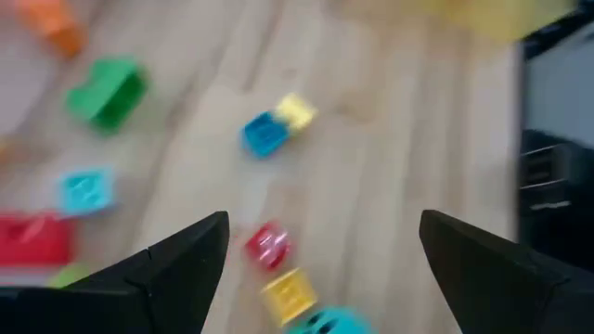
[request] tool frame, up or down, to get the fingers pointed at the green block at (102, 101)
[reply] up
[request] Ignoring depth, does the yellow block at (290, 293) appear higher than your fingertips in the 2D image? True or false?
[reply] false
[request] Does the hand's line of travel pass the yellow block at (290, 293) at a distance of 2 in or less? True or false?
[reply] false
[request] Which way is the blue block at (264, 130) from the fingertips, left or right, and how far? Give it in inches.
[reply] left: 1.7 in
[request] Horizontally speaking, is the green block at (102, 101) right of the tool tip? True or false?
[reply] false
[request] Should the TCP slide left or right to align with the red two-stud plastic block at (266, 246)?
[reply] left
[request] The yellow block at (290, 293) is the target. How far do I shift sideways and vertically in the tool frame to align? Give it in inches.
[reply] left: 0.7 in; down: 5.0 in
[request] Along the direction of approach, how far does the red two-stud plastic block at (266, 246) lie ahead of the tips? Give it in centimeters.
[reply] around 12.2 cm
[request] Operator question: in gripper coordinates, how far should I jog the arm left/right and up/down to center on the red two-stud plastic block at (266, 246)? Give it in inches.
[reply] left: 1.5 in; down: 3.7 in
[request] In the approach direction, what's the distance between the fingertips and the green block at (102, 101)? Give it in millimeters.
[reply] around 151 mm
